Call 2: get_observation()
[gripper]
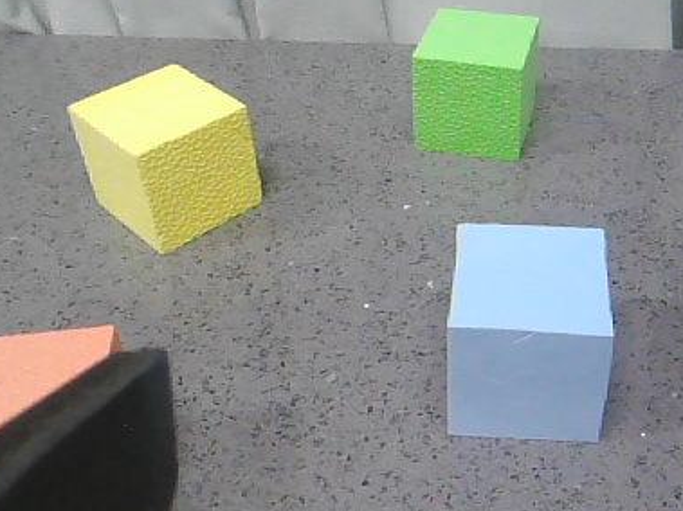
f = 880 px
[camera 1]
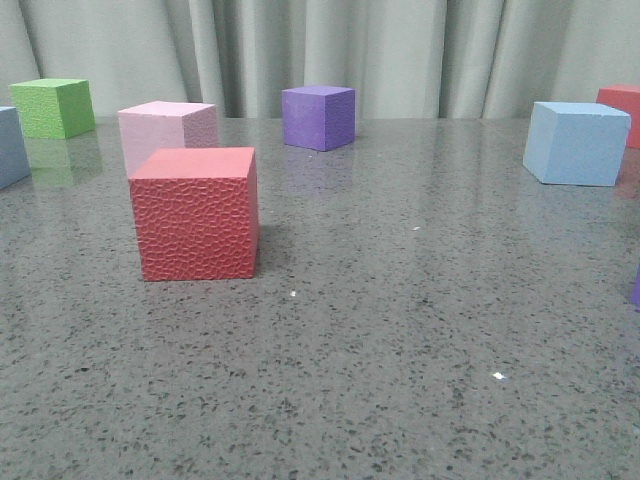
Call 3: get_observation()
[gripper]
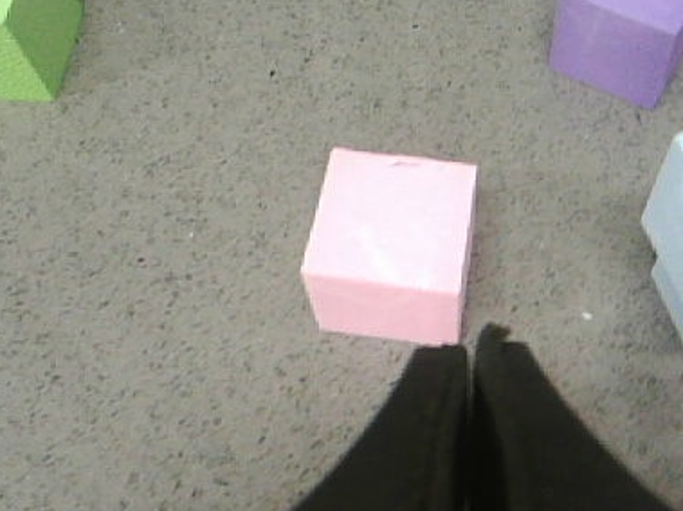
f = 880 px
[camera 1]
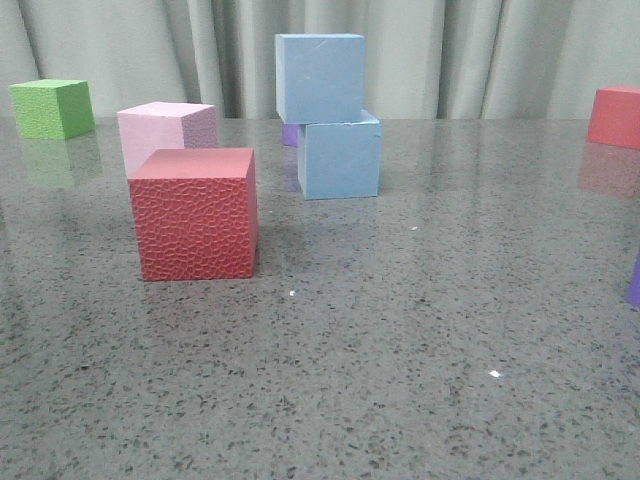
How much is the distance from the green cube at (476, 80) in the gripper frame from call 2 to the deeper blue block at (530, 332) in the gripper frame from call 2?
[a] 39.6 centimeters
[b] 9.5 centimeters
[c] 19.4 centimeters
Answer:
[c] 19.4 centimeters
